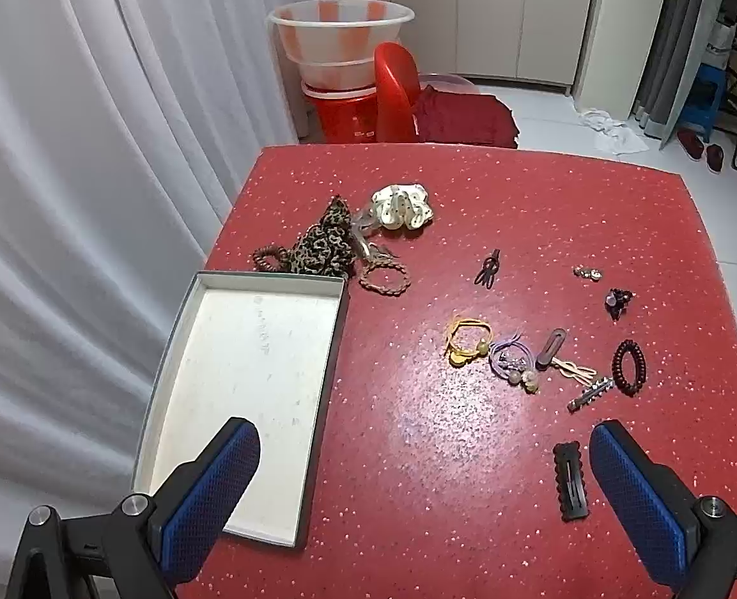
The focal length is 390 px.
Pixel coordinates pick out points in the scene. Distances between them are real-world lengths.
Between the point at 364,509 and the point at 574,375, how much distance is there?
0.855 feet

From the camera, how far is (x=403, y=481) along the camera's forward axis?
1.160 ft

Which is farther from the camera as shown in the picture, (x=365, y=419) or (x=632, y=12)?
(x=632, y=12)

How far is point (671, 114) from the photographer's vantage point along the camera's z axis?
1195 millimetres

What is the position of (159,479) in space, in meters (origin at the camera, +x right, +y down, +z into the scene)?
(-0.252, 0.204, 0.382)

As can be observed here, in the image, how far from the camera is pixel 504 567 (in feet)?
0.96

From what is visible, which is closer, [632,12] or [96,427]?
[96,427]

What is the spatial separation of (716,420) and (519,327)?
0.28m

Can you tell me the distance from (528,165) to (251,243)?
1.441 feet

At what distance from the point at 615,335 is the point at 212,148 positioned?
0.84 m

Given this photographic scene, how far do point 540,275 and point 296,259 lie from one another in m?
0.30

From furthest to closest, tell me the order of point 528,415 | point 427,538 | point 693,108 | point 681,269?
point 693,108 → point 681,269 → point 528,415 → point 427,538

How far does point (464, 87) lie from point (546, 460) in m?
1.58

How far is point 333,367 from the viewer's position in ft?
1.38

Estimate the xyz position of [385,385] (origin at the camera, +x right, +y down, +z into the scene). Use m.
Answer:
(0.017, 0.091, 0.409)

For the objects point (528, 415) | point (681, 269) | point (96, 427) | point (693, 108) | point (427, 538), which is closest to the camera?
point (427, 538)

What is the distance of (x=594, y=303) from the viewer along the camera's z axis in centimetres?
42.0

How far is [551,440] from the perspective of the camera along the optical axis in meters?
0.35

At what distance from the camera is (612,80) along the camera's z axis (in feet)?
4.33

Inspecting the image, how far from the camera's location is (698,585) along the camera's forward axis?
3.6 cm

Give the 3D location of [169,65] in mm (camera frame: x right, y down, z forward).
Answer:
(-388, -431, 575)

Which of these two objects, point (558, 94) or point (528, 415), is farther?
point (558, 94)

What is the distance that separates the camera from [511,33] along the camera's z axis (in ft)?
4.53
